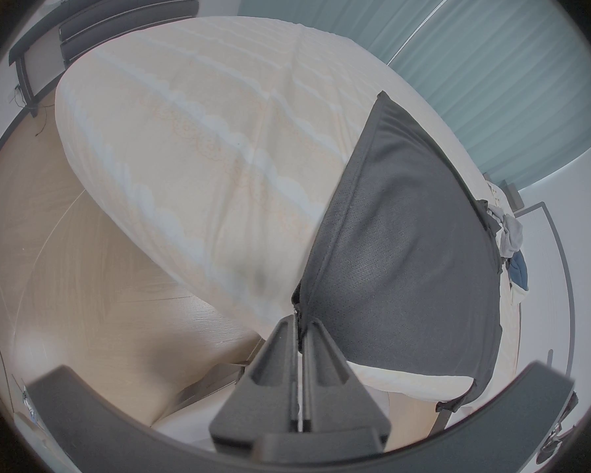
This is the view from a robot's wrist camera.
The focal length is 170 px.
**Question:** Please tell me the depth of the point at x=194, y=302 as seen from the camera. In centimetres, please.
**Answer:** Around 42.8cm

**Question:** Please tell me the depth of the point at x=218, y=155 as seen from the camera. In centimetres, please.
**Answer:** Around 10.6cm

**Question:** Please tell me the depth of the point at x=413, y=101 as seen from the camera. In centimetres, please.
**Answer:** Around 48.0cm

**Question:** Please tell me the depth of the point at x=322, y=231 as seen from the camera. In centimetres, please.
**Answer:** Around 12.0cm

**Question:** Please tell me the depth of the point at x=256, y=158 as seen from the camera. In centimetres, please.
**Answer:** Around 11.5cm

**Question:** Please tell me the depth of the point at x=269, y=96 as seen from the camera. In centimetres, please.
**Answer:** Around 14.3cm

